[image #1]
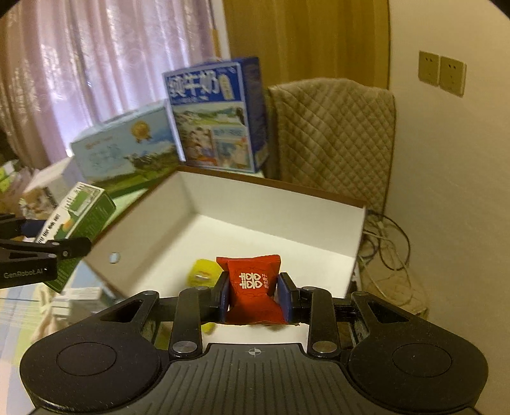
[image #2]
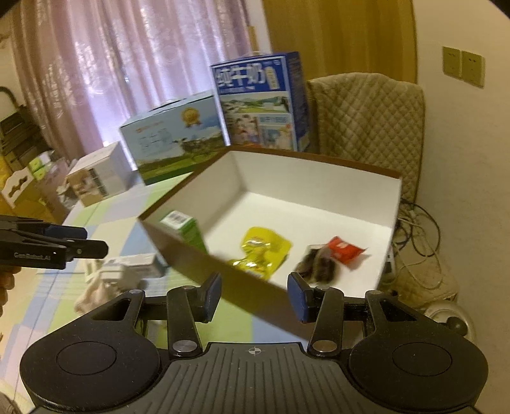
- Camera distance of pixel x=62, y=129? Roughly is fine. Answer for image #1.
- approximately 117 centimetres
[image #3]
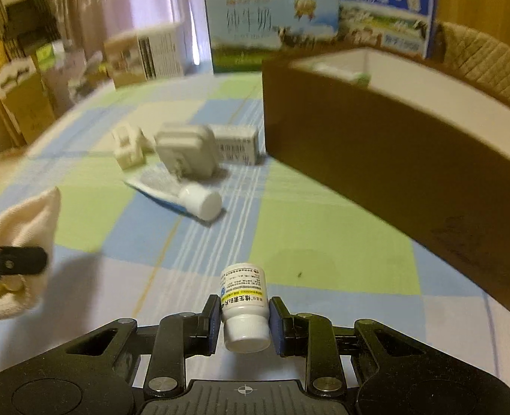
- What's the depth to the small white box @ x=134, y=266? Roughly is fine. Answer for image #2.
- approximately 39 centimetres
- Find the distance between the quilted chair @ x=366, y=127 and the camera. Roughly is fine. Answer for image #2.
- approximately 65 centimetres
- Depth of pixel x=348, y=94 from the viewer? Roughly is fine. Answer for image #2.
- approximately 60 centimetres
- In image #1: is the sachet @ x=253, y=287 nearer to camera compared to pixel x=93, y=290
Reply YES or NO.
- YES
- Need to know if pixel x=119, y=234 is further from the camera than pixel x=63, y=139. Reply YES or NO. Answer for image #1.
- NO
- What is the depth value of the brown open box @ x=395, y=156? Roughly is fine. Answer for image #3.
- approximately 21 centimetres
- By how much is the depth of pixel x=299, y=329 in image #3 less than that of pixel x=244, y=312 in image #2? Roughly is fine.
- 23 centimetres
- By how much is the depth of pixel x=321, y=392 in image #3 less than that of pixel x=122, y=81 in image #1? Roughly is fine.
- 107 centimetres
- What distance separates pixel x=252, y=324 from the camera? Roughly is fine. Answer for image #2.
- approximately 31 centimetres
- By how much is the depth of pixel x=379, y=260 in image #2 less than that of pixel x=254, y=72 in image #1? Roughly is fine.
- 12 centimetres
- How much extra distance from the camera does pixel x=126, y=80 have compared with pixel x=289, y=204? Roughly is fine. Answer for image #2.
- approximately 71 centimetres
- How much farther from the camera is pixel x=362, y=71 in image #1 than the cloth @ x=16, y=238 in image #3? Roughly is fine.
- 43 centimetres
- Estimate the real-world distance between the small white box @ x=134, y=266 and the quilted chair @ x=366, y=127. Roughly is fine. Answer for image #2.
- approximately 72 centimetres
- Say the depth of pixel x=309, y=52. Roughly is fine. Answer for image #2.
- approximately 55 centimetres
